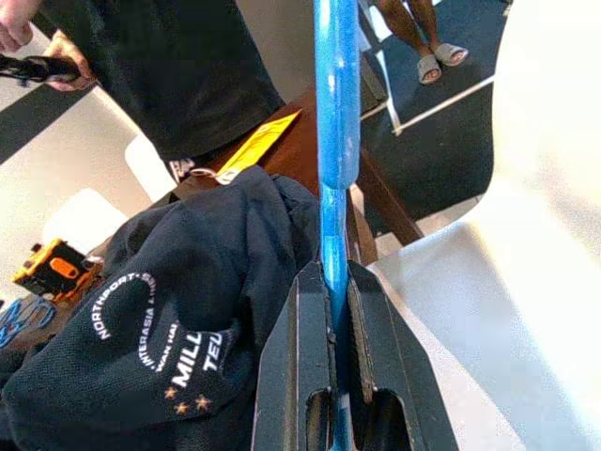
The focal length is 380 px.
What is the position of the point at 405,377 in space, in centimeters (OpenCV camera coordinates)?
(1.8, 2.7, 6.6)

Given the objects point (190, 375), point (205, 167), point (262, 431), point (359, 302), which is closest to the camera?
point (262, 431)

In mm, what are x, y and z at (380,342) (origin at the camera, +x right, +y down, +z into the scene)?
(15, 23, 72)

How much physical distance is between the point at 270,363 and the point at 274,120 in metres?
0.586

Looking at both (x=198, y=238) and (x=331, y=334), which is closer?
(x=331, y=334)

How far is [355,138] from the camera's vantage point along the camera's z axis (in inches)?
3.33

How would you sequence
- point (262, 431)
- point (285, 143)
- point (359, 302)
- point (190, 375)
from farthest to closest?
1. point (285, 143)
2. point (190, 375)
3. point (359, 302)
4. point (262, 431)

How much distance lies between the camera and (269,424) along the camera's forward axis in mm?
62

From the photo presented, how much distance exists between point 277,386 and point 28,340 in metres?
0.673

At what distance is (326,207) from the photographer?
0.092 m

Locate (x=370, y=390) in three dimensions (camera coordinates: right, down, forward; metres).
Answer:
(0.012, 0.029, 0.065)

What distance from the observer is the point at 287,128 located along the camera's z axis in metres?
0.555

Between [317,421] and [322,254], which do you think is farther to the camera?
[322,254]

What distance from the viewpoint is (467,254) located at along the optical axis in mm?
481

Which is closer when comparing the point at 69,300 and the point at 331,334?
the point at 331,334

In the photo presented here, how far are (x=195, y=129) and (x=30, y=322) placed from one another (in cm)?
42.6

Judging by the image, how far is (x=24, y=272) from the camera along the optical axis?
1.974 ft

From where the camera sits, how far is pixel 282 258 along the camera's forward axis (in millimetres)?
260

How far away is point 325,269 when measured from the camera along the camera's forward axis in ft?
0.304

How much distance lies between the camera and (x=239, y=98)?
2.182ft

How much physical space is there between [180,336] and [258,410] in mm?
124

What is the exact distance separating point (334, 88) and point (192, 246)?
0.146 m

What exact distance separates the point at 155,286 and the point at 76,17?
60.6 cm
